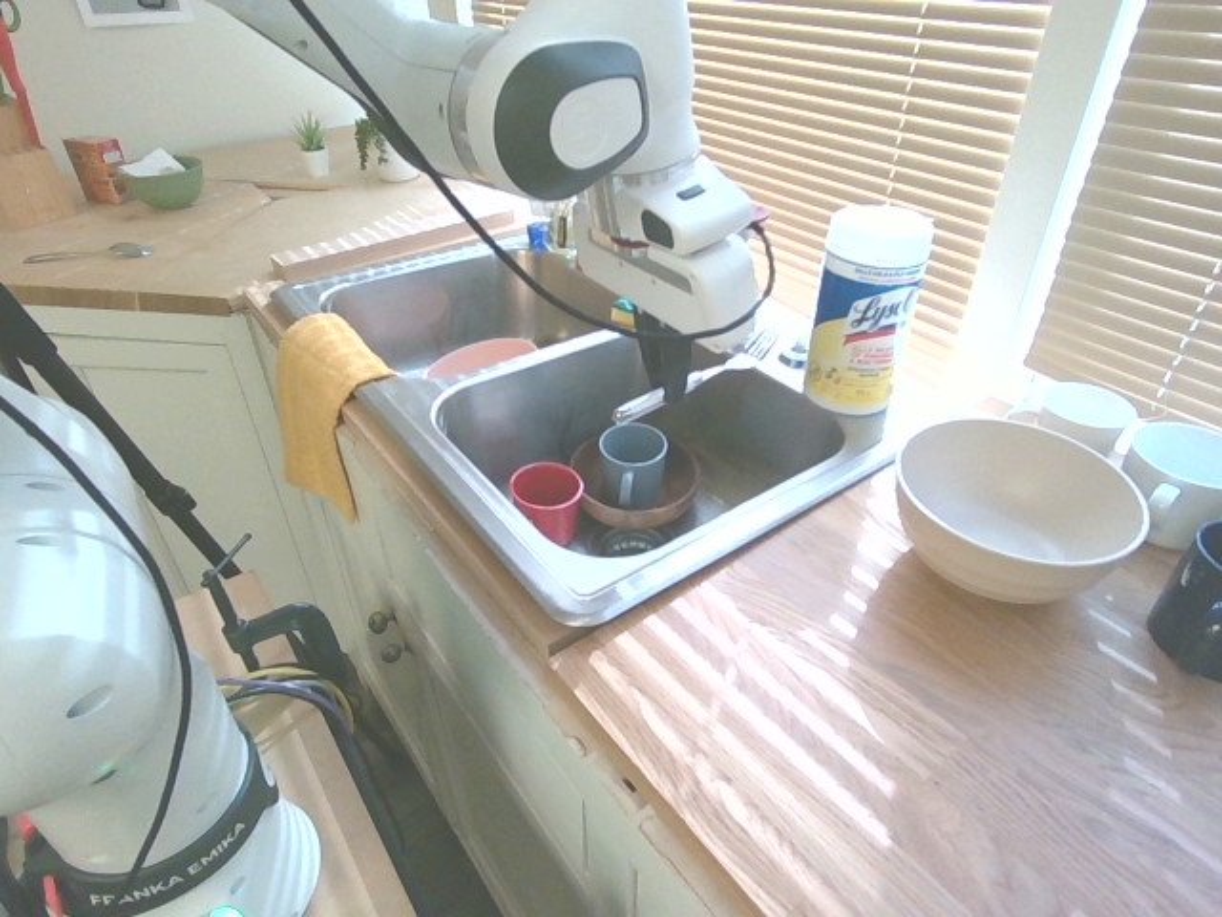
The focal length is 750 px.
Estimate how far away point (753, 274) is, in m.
0.524
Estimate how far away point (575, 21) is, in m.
0.424
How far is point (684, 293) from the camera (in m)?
0.549
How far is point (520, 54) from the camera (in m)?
0.410
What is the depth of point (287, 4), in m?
0.405
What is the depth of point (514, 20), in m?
0.432
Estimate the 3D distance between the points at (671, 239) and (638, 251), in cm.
8.1
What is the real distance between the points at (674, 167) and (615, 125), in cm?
7.8
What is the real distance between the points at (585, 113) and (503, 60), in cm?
5.2
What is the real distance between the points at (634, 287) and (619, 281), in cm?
2.3
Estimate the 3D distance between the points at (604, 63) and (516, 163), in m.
0.073
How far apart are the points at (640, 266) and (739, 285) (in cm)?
9.6
